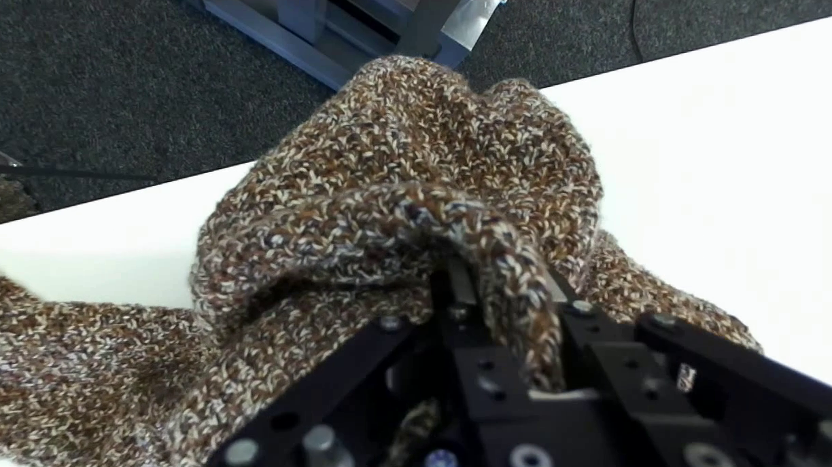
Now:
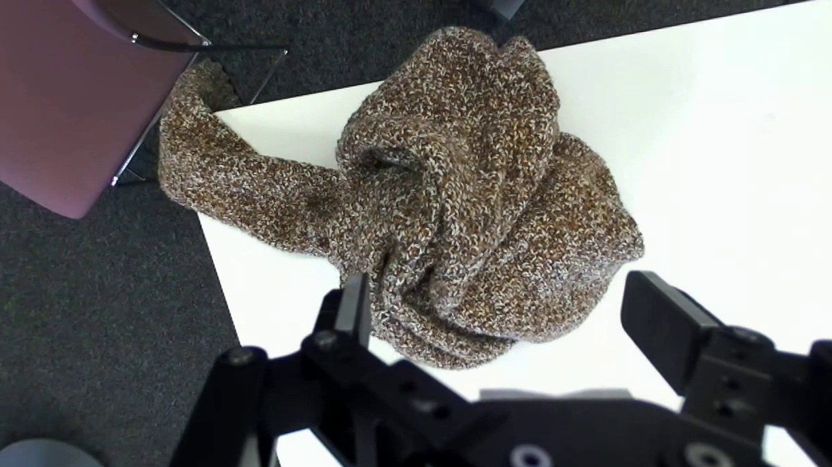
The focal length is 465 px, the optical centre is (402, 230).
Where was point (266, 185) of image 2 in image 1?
[46, 358]
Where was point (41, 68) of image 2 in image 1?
out of view
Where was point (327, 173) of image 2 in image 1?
[170, 317]
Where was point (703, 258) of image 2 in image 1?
hidden
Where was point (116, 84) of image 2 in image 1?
out of view
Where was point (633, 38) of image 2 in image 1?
[602, 78]
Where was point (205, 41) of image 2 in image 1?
[12, 162]
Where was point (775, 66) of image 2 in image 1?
[766, 104]
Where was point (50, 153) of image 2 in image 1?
out of view
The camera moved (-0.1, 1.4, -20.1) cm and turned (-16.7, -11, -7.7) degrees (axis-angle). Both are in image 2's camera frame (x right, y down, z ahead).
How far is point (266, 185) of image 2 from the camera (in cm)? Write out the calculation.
Same point in image 1: (46, 358)
Lens distortion: small
Corrected for the turn = (46, 358) rotated by (16.7, 11, 7.7) degrees = (173, 176)
Parallax in x = 173 − 266 = -93 px
Pixels from centre = 173 − 402 = -229 px
Depth = (focal length × move right − pixels from centre × move ahead) ÷ parallax = (465 × (-0.1) − (-229) × (-20.1)) ÷ (-93) = (-46.5 − 4602.9) ÷ (-93) = -4649.4 ÷ (-93) = 50.0 cm
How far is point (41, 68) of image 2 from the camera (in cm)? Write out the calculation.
Same point in image 1: out of view, so can't triangulate
Estimated depth ≈ 77.7 cm
